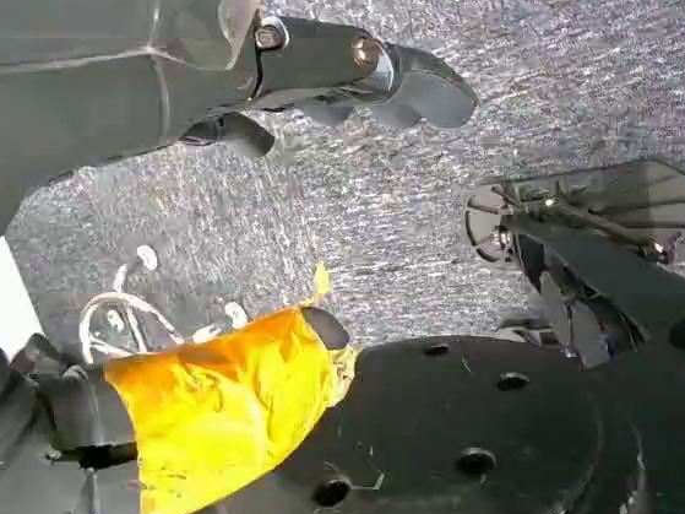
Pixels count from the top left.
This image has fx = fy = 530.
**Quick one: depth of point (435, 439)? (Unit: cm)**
12.9 cm.

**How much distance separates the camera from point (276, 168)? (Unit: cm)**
80.4 cm.

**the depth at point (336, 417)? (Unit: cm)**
14.7 cm.

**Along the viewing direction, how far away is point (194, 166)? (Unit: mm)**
875 mm.

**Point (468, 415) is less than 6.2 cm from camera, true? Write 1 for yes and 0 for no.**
0

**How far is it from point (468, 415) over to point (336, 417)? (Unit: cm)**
3.6 cm.

